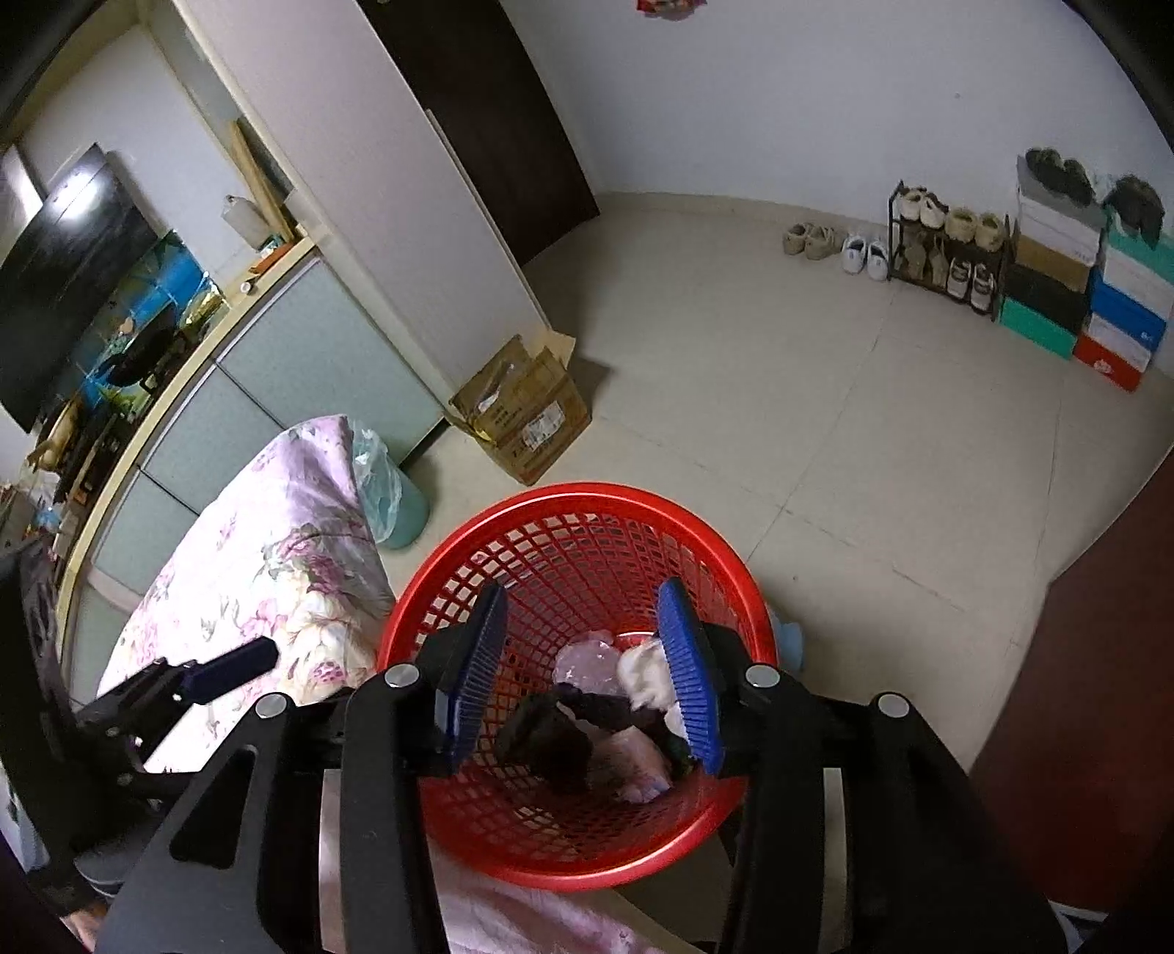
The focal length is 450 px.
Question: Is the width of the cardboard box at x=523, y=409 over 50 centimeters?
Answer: No.

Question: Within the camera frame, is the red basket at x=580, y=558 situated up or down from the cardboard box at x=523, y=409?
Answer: Down.

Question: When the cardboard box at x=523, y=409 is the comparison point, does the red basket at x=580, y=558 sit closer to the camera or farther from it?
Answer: Closer.

